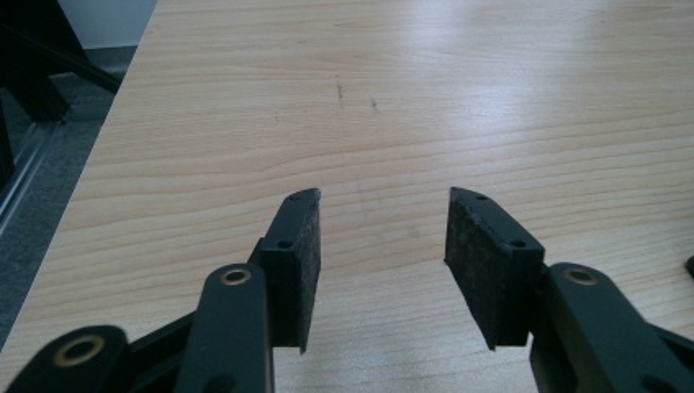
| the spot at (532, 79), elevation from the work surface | 0.0 centimeters. |
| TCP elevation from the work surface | 5.1 centimeters. |
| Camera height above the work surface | 14.3 centimeters. |
